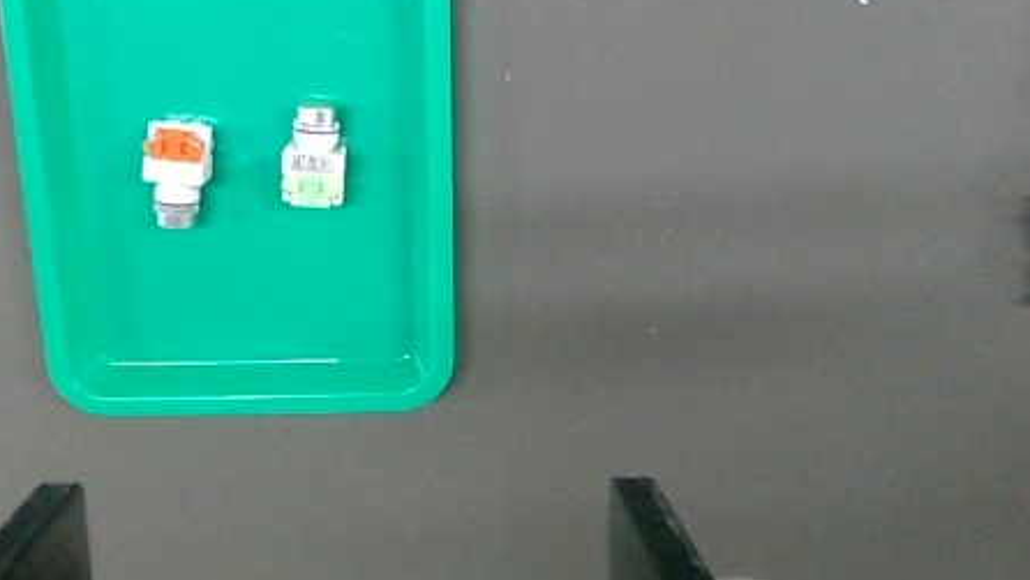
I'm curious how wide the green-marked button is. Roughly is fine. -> 4 centimeters
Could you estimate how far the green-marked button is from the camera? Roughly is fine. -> 54 centimeters
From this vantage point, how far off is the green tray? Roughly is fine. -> 59 centimeters
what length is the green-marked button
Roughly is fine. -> 6 centimeters
